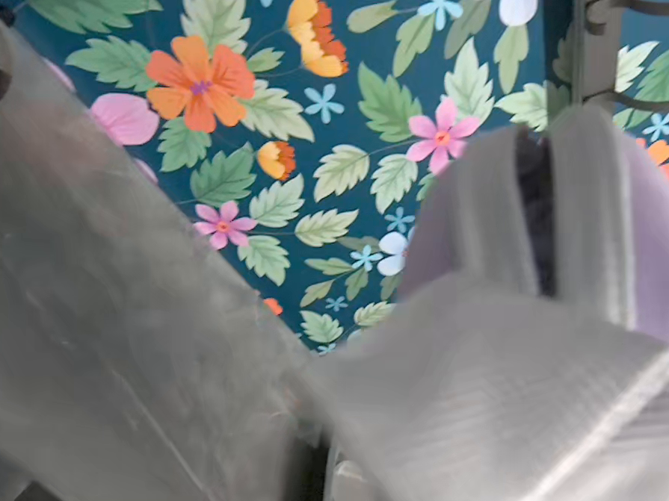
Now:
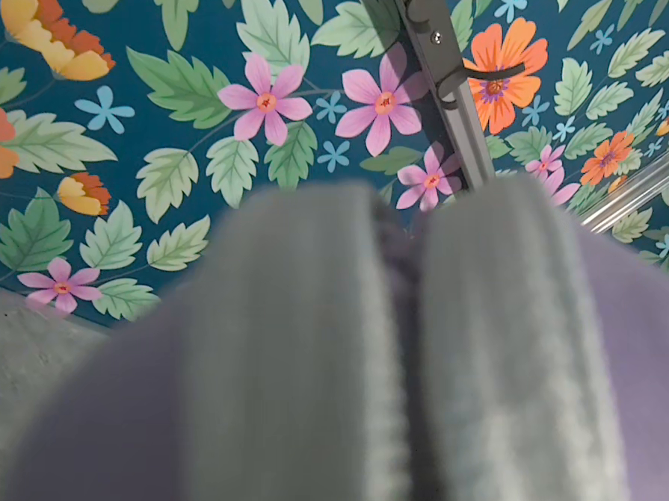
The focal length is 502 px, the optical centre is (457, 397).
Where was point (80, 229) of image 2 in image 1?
[260, 185]
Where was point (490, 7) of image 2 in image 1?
[642, 124]
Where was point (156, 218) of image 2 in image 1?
[318, 198]
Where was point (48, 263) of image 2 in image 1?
[223, 203]
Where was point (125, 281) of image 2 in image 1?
[271, 240]
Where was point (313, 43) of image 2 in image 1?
[495, 106]
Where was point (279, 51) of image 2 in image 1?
[468, 103]
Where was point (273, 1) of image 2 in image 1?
[480, 64]
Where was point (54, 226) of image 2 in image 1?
[243, 176]
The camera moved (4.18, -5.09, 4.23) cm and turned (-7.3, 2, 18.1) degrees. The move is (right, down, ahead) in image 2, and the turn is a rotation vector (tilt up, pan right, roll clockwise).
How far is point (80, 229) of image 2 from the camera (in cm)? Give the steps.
In image 1: (260, 185)
Lens distortion: small, but non-square pixels can throw off triangulation
Depth by eye ≈ 40.5 cm
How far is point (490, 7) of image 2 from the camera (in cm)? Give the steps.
In image 1: (642, 124)
Lens distortion: small, but non-square pixels can throw off triangulation
Depth by eye ≈ 43.1 cm
